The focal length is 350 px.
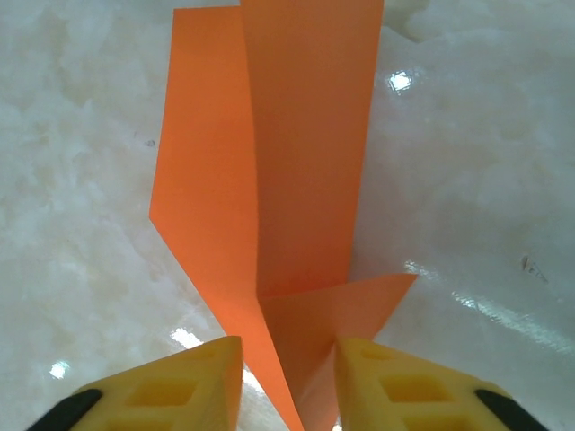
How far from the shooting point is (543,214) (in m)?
0.139

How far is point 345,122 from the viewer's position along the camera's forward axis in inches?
5.17

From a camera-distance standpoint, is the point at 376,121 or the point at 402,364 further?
the point at 376,121

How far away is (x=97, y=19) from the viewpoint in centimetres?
18.9

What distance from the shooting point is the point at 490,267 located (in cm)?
14.1

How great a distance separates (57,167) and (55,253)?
46 millimetres

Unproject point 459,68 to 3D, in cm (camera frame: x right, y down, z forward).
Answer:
(7.3, -6.4, 14.9)

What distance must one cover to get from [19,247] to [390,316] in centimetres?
19.4

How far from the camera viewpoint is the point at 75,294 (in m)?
0.180

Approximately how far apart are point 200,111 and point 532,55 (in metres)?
0.144

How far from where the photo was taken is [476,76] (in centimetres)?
14.7

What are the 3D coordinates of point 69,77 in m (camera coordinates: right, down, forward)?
(-0.119, -0.077, 0.190)

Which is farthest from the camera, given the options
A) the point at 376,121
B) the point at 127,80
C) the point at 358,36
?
the point at 127,80

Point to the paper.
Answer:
[296, 162]

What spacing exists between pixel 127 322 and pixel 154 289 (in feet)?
0.074

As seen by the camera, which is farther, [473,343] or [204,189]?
[204,189]

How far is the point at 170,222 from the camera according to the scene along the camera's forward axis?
17.0cm

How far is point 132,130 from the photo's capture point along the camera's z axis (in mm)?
180
